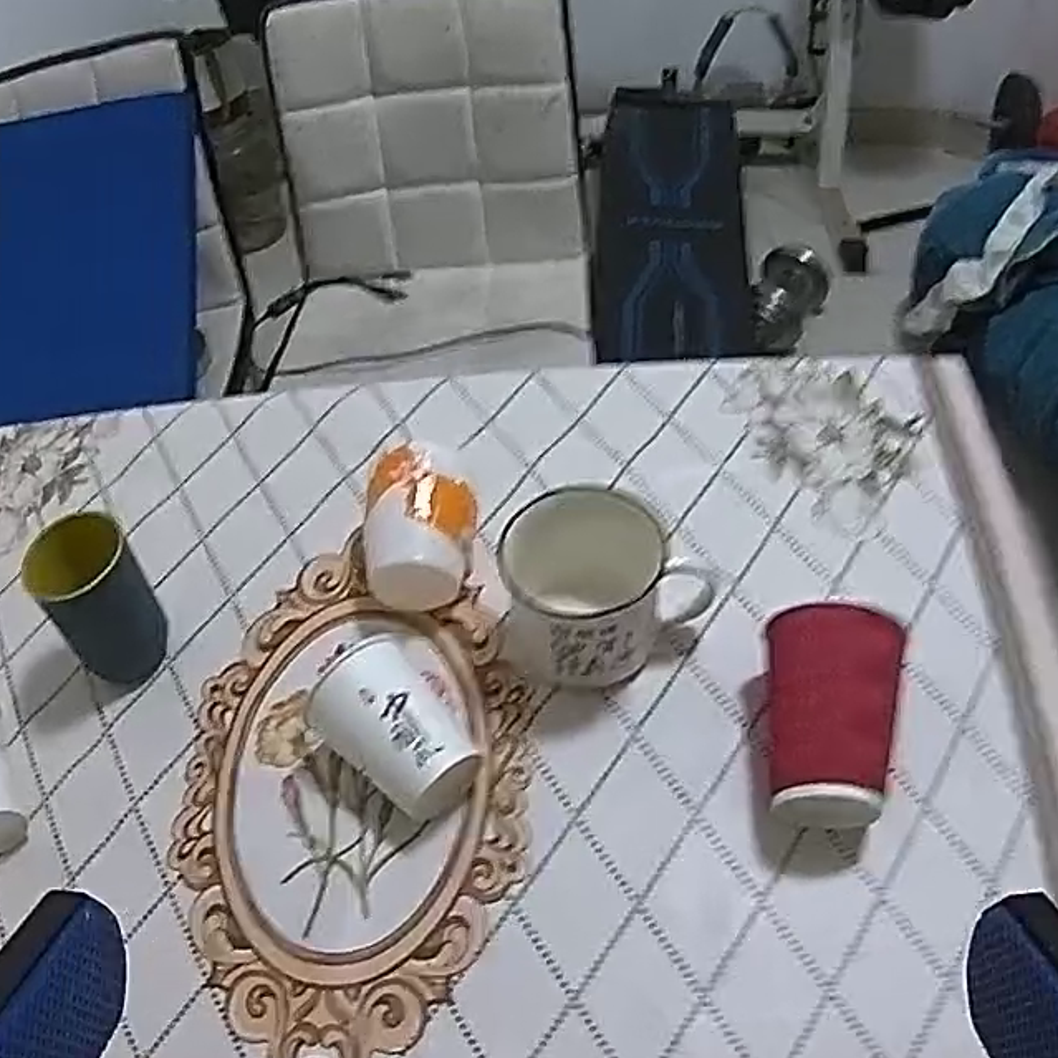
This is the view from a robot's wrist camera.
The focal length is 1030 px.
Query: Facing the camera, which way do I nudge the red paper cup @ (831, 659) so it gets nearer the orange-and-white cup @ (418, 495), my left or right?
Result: right
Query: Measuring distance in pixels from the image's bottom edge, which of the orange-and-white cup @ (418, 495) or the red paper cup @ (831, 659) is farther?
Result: the orange-and-white cup
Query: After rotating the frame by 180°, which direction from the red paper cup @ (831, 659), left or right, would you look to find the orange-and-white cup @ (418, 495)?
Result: right
